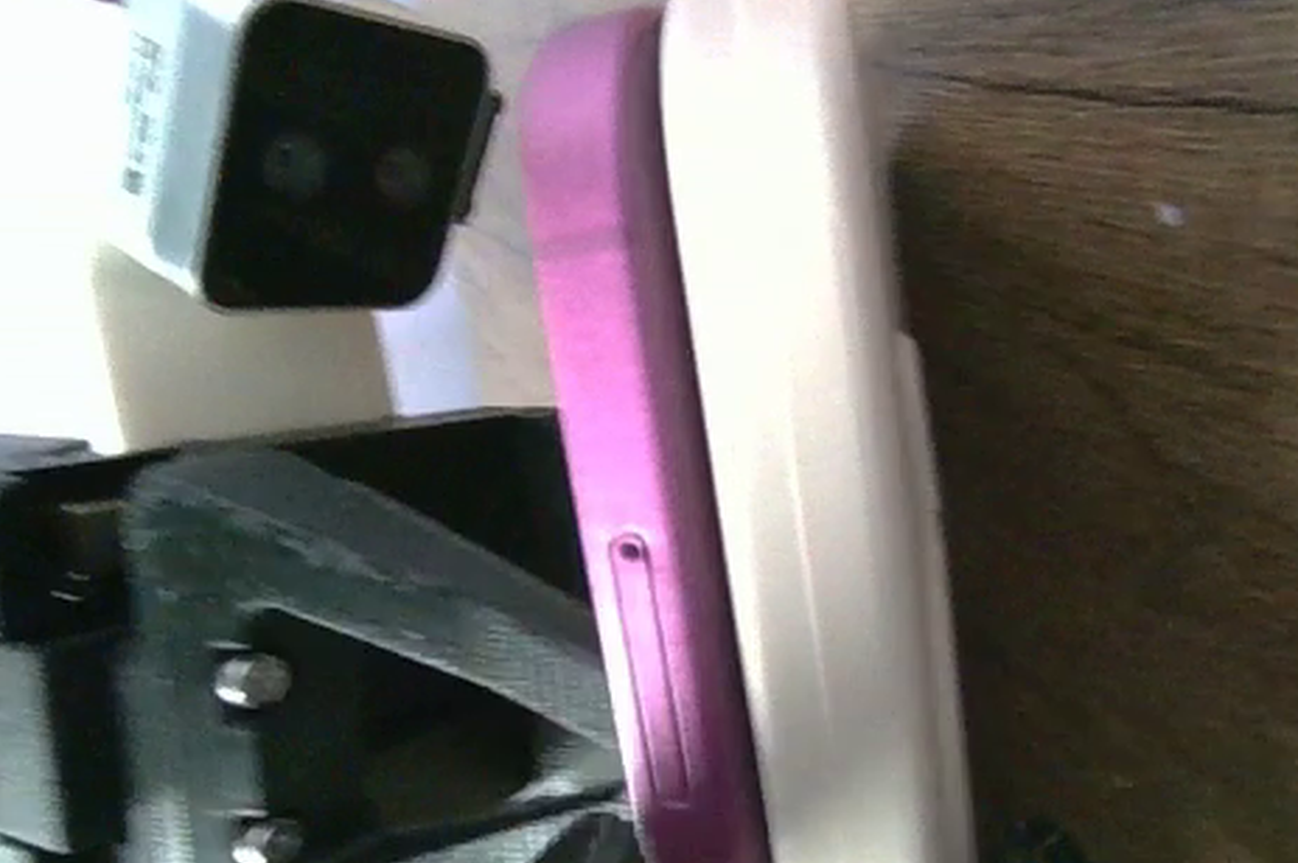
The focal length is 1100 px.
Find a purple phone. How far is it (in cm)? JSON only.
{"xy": [592, 141], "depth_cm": 7.3}
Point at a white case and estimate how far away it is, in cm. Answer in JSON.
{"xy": [805, 351], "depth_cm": 7.1}
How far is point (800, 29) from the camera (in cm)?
7.1
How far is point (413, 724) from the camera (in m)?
0.156
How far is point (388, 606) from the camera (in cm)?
12.4
